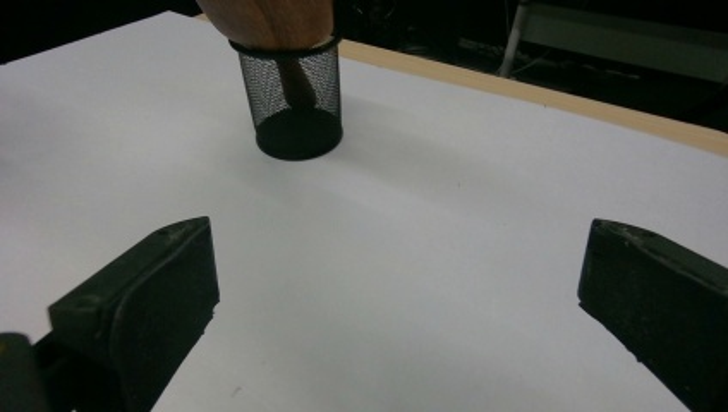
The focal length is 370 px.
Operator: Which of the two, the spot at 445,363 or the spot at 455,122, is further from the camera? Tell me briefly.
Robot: the spot at 455,122
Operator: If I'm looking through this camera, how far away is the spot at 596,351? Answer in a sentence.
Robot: The camera is 211mm from the spot at 596,351.
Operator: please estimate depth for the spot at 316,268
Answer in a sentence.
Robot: Its depth is about 250mm.
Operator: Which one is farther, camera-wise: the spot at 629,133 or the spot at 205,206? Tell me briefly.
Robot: The spot at 629,133, I'd say.
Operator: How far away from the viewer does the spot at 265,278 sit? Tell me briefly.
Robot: Close to 244mm.
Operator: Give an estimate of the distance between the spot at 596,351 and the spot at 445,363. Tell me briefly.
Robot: 88mm or so.
